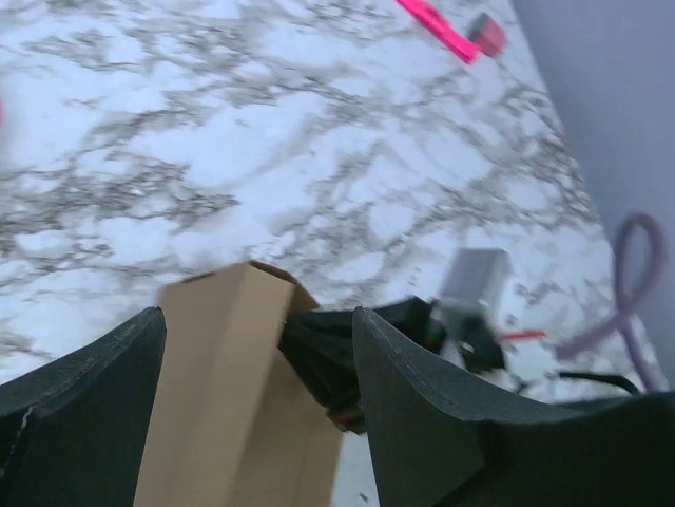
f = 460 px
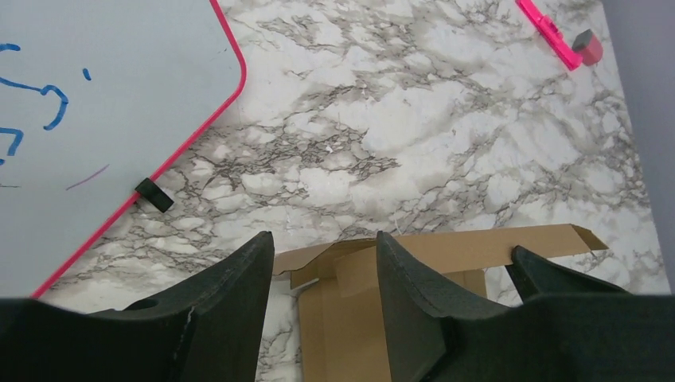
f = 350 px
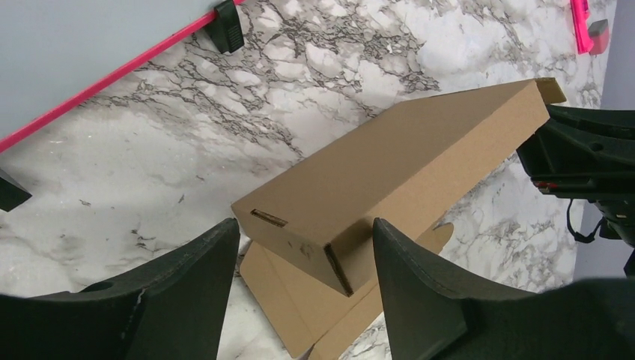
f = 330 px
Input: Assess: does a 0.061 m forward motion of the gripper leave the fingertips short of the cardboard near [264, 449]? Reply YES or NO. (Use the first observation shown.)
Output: NO.
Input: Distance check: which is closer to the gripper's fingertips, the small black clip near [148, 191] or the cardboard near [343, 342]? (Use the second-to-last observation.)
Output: small black clip
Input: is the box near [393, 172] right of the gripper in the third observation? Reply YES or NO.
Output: YES.
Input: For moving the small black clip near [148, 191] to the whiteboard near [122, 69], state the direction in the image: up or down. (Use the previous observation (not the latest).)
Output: up
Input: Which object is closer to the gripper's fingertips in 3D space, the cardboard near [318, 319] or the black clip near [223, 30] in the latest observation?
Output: black clip
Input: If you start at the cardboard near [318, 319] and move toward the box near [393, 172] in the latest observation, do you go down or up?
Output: up
